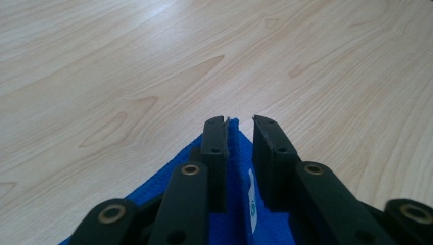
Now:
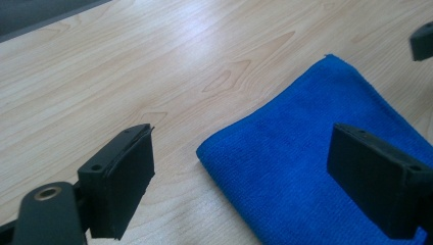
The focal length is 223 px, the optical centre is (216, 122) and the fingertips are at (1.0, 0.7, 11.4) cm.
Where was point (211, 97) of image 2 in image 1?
[91, 156]
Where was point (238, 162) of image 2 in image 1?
out of view
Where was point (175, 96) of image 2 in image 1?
[35, 154]
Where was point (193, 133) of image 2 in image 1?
[51, 217]
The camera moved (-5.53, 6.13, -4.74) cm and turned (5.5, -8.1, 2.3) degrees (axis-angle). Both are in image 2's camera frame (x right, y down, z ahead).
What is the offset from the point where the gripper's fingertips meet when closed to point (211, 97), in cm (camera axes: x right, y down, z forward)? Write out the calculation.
Match in image 1: (91, 156)
Lens distortion: small
Corrected for the turn = (91, 156) rotated by (-5.5, 8.1, -2.3) degrees = (129, 180)
Disparity in y = 180 - 97 = 83 px
Pixels from centre = 180 - 122 = 58 px
Depth = (focal length * move down - pixels from centre * move ahead) / disparity = (223 * 6.13 - 58 * (-4.74)) / 83 = (1366.99 - (-274.92)) / 83 = 1641.91 / 83 = 19.8 cm
Right of the camera = (x - centre x) * depth / focal length = (211 - 216) * 19.8 / 223 = -0.4 cm
Down from the camera = (y - centre y) * depth / focal length = (97 - 122) * 19.8 / 223 = -2.2 cm
From the fingertips = (right, down, depth) - fingertips = (-0.4, -2.2, 19.8) - (1.0, 0.7, 11.4) = (-1.4, -2.9, 8.4) cm
Between the fingers? no
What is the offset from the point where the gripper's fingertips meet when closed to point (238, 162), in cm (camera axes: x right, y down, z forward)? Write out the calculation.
Match in image 1: out of view, so can't triangulate
Depth by eye ≈ 15.2 cm
Right of the camera = (x - centre x) * depth / focal length = (238 - 216) * 15.2 / 223 = 1.5 cm
Down from the camera = (y - centre y) * depth / focal length = (162 - 122) * 15.2 / 223 = 2.7 cm
From the fingertips = (right, down, depth) - fingertips = (1.5, 2.7, 15.2) - (1.0, 0.7, 11.4) = (0.5, 2.0, 3.8) cm
Between the fingers? no
